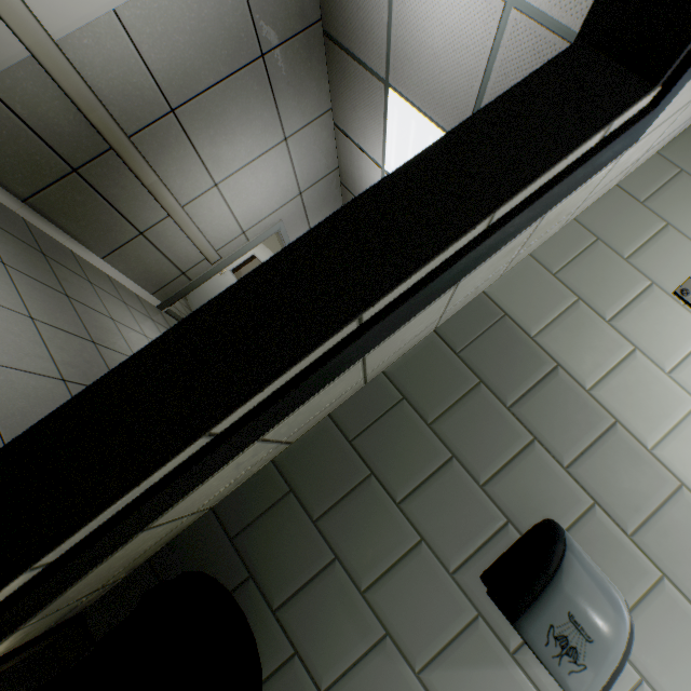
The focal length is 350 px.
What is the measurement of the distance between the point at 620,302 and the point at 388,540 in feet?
3.91

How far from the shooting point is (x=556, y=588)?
2.84 ft

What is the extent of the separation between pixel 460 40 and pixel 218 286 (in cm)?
604

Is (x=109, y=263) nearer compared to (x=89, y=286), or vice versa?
(x=89, y=286)

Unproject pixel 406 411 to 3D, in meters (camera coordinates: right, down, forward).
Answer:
(0.22, 0.23, 1.22)

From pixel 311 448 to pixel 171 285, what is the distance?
440cm

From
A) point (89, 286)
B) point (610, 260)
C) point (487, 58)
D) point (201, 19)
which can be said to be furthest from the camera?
point (89, 286)

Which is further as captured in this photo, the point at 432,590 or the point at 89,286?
the point at 89,286

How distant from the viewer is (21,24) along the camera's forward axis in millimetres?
2170

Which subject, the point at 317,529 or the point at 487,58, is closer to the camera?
the point at 317,529

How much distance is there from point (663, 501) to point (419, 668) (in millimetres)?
906

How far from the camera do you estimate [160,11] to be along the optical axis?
2578mm

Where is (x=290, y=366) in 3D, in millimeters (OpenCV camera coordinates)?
(-95, 37, 602)

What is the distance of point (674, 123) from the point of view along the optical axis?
3.94 ft

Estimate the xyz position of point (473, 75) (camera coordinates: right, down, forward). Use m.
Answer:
(0.89, -1.89, 2.41)

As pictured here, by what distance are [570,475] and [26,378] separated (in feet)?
7.99

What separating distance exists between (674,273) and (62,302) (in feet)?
11.8

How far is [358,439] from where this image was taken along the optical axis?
120 centimetres

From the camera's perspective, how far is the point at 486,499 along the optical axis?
1.12 metres

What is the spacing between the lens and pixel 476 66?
2.35m

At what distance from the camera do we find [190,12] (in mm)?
2693

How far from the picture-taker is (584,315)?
4.18ft

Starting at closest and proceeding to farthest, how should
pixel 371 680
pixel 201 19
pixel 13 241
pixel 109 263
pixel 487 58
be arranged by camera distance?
pixel 371 680 < pixel 487 58 < pixel 13 241 < pixel 201 19 < pixel 109 263
